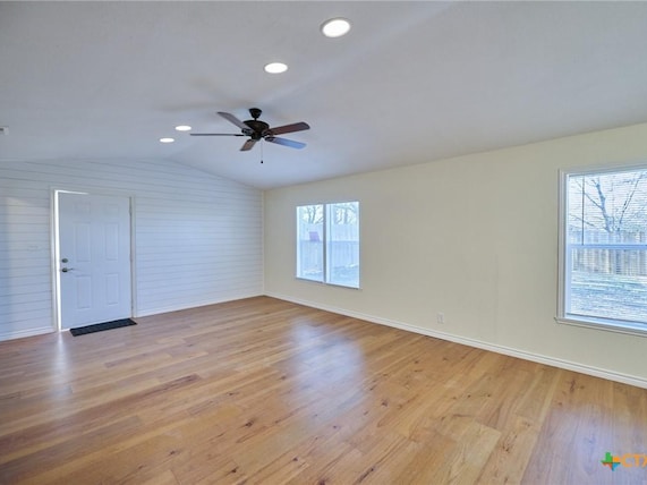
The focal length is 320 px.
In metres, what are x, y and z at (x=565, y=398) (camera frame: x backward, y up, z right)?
(-2.72, -1.37, 2.14)

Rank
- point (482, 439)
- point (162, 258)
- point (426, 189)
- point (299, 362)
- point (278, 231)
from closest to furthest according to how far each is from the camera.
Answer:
point (482, 439) < point (299, 362) < point (426, 189) < point (162, 258) < point (278, 231)

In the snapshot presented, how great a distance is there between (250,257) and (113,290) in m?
2.59

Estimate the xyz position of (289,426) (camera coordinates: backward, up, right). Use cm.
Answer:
(-243, -140, -25)

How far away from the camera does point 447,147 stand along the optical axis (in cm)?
381

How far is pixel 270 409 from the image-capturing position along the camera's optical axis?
2.66m

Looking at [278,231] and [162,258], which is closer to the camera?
[162,258]

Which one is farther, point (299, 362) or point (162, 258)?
point (162, 258)

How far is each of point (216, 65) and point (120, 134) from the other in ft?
7.24

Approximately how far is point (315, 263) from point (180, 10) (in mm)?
4909

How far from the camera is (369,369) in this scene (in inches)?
133

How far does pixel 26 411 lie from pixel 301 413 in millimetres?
2263

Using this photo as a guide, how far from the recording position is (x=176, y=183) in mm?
6015

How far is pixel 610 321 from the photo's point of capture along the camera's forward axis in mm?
3062

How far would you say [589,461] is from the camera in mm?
1971

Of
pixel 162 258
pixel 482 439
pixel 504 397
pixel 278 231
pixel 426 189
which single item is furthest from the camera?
pixel 278 231

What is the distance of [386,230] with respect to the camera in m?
4.93

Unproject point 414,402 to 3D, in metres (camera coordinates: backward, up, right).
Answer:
(-2.70, -1.38, 0.78)

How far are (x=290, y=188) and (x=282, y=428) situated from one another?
4.92 m

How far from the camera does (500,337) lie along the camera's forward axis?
3748mm

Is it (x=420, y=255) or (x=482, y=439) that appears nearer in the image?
(x=482, y=439)

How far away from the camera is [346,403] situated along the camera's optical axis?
2.72 metres

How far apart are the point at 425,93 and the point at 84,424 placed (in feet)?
12.6
